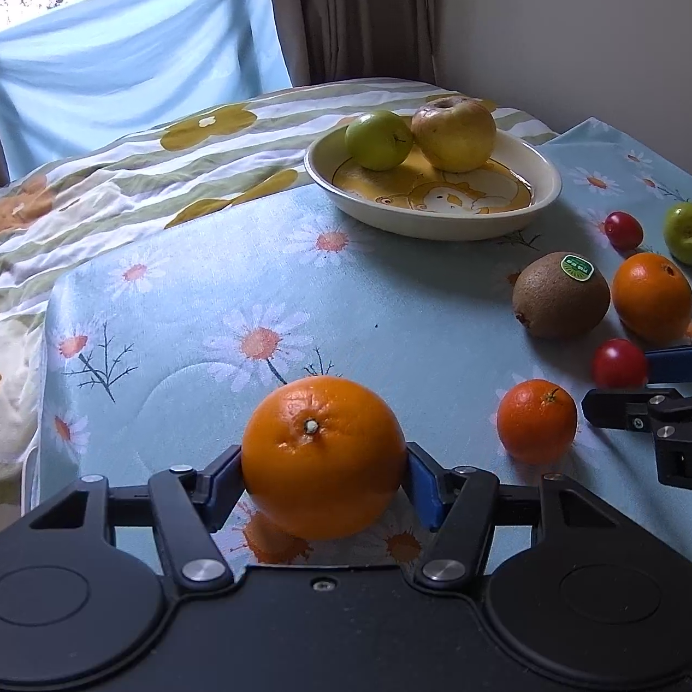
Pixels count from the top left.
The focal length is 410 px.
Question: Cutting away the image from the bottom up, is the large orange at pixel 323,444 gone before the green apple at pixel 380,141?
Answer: yes

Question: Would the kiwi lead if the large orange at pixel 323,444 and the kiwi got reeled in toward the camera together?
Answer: no

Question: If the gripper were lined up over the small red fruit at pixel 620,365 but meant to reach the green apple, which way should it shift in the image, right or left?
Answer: left

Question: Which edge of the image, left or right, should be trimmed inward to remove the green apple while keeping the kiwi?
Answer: left

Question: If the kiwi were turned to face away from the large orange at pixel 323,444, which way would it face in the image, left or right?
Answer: right

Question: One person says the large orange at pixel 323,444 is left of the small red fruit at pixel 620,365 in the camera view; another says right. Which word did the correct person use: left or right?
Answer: left

